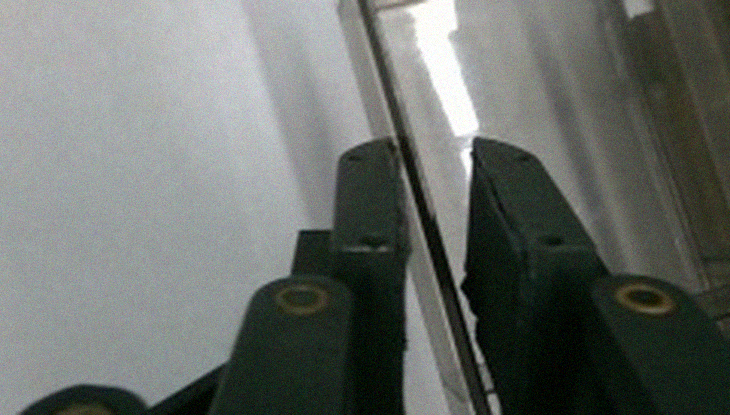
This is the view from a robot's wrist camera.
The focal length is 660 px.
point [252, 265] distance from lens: 15.1 centimeters
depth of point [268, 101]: 15.4 centimeters
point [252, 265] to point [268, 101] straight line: 3.8 centimeters
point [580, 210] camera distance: 16.4 centimeters
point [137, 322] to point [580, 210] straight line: 10.7 centimeters
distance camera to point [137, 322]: 14.6 centimeters
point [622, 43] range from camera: 16.9 centimeters
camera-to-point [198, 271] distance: 14.9 centimeters
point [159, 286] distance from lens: 14.7 centimeters
